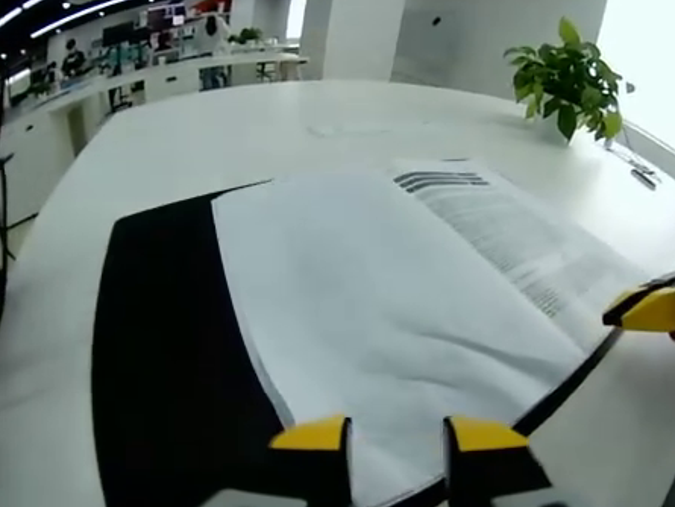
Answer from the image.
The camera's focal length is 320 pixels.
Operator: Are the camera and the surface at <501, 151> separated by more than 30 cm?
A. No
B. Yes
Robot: B. Yes
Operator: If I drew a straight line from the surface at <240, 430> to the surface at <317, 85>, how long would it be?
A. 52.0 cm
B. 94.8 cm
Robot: B. 94.8 cm
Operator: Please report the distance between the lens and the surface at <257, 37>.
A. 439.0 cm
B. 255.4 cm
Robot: A. 439.0 cm
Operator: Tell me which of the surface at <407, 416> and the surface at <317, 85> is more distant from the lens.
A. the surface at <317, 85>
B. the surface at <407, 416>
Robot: A. the surface at <317, 85>
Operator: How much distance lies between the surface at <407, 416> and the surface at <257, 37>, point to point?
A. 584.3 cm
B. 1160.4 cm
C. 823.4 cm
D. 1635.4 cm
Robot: A. 584.3 cm
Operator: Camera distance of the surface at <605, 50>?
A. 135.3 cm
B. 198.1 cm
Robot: A. 135.3 cm
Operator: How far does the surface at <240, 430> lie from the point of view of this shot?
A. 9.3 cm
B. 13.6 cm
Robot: B. 13.6 cm
